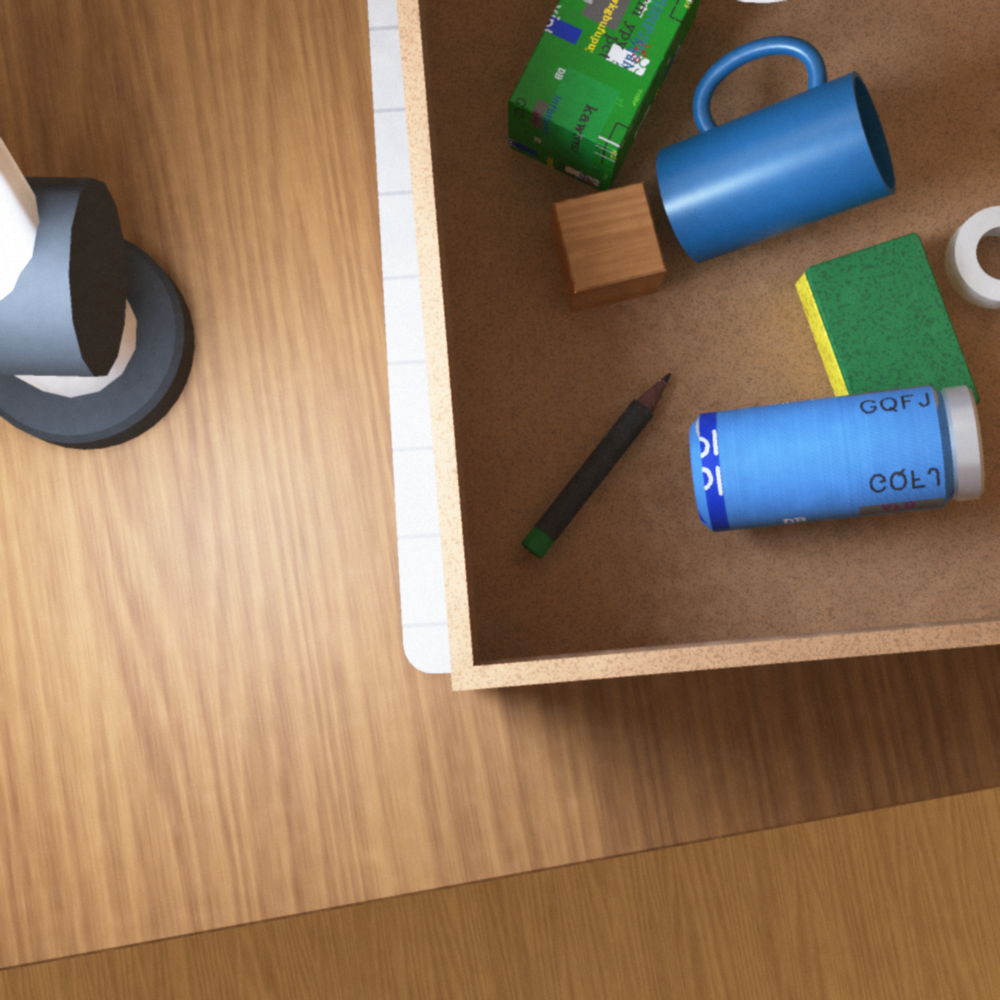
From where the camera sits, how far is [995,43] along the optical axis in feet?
2.745

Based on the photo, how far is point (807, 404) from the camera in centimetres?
74.3

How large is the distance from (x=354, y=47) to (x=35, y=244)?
29.8 centimetres

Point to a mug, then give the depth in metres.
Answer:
(774, 158), 0.737 metres

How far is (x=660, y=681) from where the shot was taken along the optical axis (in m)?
0.803

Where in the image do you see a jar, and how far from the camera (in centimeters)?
(836, 457), 72.2 centimeters

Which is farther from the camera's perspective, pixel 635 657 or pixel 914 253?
pixel 914 253

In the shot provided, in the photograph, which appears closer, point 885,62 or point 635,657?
point 635,657

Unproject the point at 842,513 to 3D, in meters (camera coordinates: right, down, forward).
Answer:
(0.182, 0.007, 0.740)

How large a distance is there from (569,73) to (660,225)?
112 mm

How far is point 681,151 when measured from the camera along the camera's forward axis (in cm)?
76.8

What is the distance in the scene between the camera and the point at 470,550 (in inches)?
31.57

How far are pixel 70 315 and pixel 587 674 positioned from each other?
0.283 m

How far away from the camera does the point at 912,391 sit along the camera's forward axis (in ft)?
2.398

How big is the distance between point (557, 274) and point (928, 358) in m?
0.217

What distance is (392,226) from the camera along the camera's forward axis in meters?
0.830

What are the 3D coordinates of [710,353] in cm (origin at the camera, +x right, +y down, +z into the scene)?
(12.3, -8.6, 81.9)

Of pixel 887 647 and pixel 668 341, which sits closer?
pixel 887 647

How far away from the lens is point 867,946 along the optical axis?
1471mm
